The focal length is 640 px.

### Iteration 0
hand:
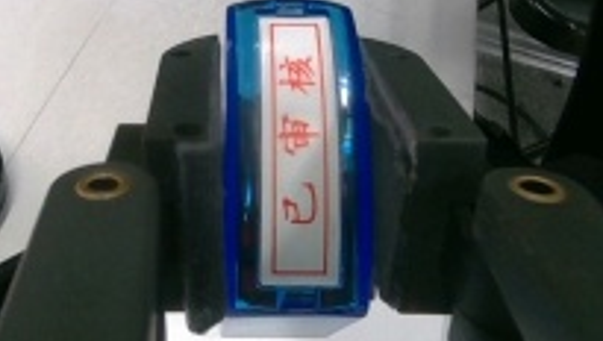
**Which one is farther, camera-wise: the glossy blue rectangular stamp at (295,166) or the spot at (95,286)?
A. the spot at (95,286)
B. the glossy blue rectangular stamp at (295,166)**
B. the glossy blue rectangular stamp at (295,166)

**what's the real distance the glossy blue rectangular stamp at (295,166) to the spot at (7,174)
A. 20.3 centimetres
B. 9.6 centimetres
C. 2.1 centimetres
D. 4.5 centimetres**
A. 20.3 centimetres

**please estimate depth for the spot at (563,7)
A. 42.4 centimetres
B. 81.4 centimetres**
B. 81.4 centimetres


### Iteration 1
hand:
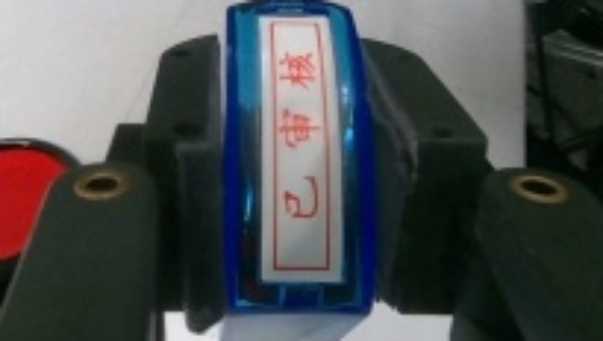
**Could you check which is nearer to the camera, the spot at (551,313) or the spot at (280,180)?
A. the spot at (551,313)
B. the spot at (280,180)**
A. the spot at (551,313)


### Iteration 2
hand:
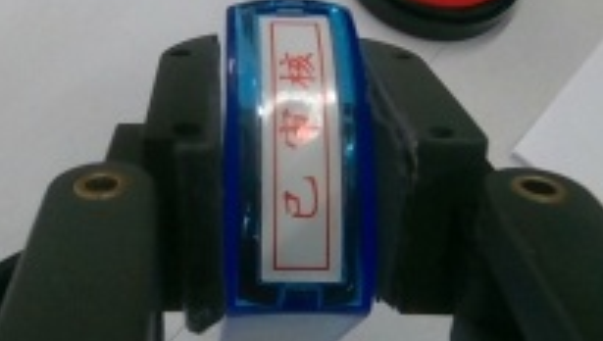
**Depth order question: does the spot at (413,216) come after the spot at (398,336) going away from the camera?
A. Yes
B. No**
B. No


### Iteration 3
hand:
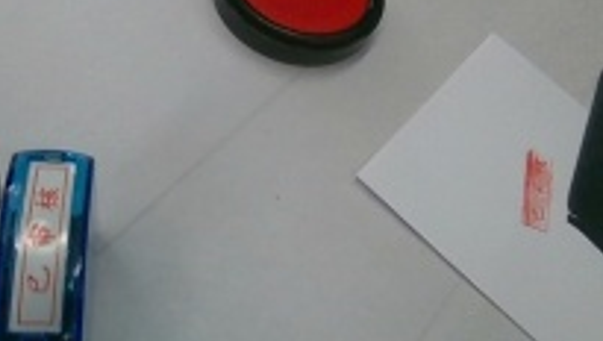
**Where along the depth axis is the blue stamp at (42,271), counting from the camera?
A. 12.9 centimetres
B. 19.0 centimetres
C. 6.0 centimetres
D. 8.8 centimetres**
A. 12.9 centimetres

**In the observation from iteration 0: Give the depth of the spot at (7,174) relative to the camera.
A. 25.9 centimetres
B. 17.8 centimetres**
A. 25.9 centimetres

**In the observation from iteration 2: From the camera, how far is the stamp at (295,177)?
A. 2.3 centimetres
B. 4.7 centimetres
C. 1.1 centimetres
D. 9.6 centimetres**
D. 9.6 centimetres

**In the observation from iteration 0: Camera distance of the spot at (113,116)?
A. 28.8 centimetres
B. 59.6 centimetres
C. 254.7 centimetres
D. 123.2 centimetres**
A. 28.8 centimetres

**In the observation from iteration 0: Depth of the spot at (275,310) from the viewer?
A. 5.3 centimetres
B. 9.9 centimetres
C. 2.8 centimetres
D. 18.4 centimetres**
B. 9.9 centimetres

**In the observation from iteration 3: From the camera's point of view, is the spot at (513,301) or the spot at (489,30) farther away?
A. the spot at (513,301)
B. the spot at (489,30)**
B. the spot at (489,30)

